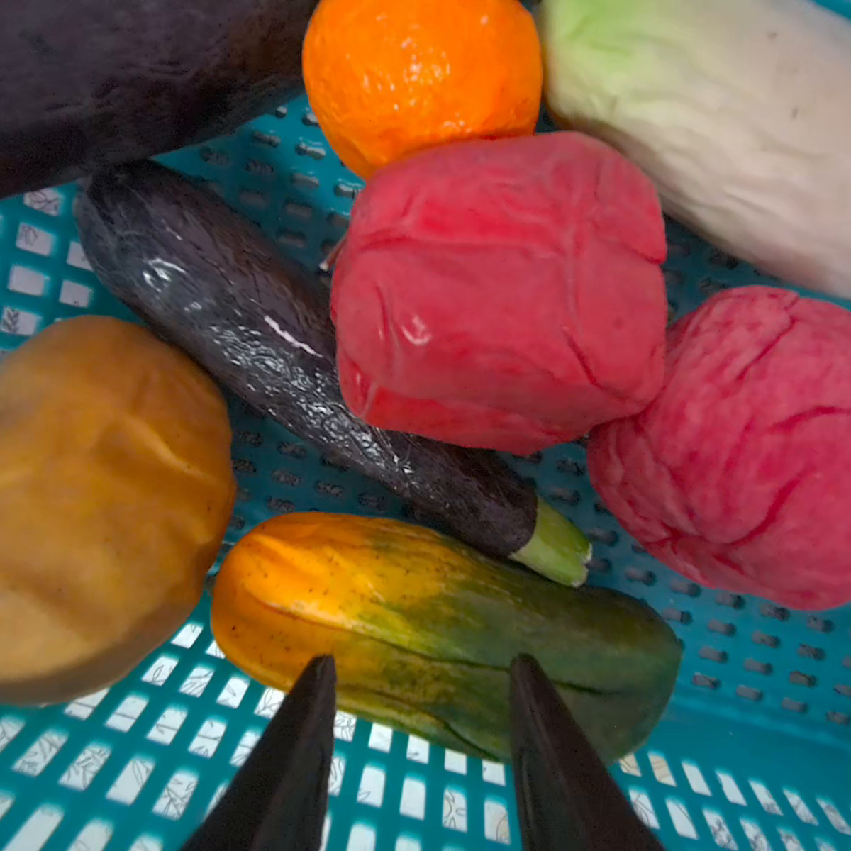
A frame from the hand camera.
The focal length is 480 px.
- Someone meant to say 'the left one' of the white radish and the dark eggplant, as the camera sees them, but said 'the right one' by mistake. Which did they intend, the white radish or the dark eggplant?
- The dark eggplant.
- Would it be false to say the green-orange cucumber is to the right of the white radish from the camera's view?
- Yes.
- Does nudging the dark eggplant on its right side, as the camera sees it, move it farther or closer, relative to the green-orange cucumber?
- Farther.
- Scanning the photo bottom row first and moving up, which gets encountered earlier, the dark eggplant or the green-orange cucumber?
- The green-orange cucumber.
